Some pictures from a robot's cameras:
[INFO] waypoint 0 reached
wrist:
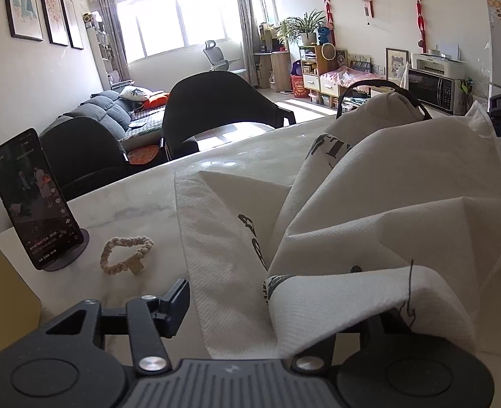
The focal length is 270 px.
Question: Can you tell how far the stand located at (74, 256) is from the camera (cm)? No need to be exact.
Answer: 29

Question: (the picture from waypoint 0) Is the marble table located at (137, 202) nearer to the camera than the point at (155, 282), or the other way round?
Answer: point at (155, 282)

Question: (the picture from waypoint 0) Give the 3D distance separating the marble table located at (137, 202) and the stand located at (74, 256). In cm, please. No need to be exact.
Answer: 12

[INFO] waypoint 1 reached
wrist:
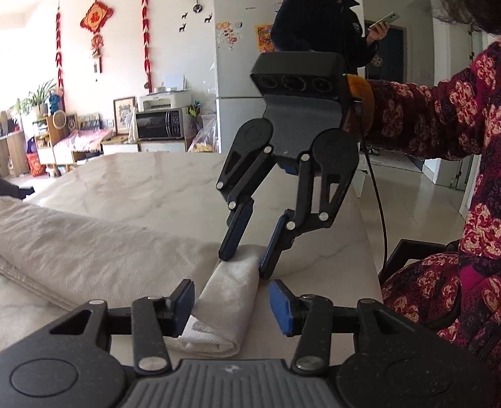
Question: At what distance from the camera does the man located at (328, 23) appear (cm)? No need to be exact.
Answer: 108

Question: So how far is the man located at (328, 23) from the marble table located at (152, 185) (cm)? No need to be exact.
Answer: 125

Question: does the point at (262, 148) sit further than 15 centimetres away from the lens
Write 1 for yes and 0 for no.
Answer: 1

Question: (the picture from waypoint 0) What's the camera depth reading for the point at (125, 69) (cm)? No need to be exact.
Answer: 390

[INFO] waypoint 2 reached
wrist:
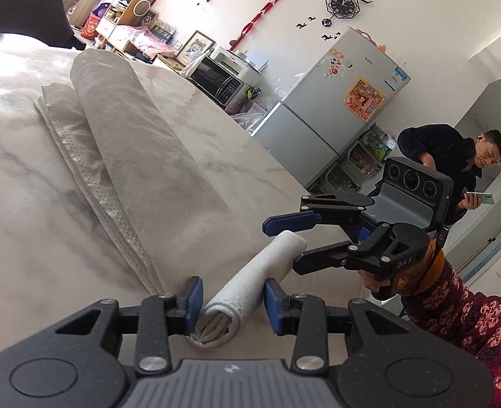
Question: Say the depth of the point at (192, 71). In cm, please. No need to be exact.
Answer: 209

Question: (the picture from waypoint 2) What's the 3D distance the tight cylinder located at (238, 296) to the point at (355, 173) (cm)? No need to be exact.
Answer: 195

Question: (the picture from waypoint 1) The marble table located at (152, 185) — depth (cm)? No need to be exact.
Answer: 37

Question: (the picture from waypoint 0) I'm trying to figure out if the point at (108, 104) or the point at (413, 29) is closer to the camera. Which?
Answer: point at (413, 29)

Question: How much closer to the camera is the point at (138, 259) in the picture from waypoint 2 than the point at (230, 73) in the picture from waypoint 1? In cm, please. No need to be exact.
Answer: 147

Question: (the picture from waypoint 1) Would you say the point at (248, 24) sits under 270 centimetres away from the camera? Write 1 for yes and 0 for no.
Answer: 1

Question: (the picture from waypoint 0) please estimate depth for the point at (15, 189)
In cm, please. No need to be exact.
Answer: 23

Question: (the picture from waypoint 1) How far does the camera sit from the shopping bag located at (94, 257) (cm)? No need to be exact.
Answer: 19

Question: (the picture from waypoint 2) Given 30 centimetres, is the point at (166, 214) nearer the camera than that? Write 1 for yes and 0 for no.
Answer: 1

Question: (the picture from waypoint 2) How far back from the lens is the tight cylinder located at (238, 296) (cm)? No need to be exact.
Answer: 14

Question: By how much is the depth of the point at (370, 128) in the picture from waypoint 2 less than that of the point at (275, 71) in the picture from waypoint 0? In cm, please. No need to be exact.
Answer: 223

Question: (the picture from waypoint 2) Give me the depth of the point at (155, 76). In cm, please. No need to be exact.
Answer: 44

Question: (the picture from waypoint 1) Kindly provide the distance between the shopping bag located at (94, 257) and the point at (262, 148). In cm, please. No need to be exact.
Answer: 17

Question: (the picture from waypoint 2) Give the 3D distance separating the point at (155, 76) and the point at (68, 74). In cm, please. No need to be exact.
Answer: 21

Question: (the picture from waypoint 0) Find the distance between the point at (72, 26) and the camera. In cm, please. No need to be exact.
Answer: 189

